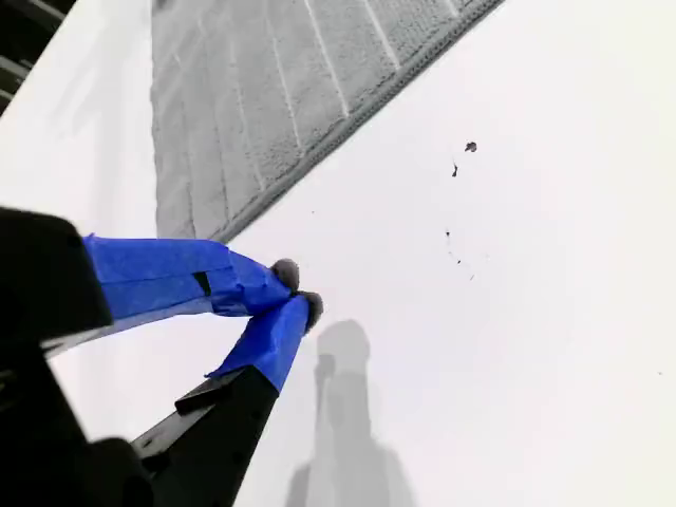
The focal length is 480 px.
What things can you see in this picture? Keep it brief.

A gripper, a grey striped cloth, a white surface with dark specks, and a shadow

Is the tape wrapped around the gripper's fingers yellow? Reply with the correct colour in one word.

Blue

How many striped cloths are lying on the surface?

Just one

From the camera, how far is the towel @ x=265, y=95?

Around 23.3 centimeters

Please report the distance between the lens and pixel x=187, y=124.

Around 28.8 centimeters

